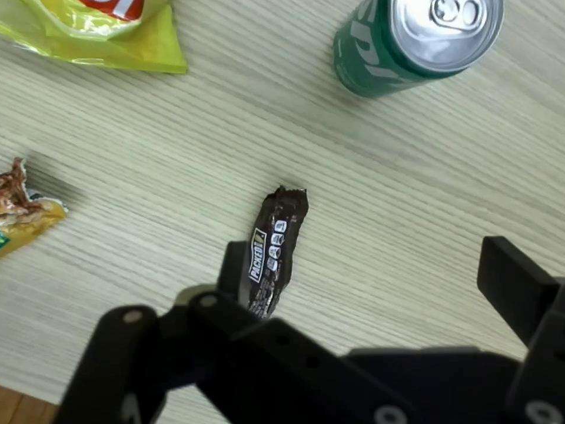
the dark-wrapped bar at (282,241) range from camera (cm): 27.0
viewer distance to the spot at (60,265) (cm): 28.9
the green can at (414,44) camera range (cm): 18.7
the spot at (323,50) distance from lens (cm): 28.4
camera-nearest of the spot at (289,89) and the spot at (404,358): spot at (404,358)
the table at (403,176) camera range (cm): 30.4
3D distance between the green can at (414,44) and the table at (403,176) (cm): 12.9
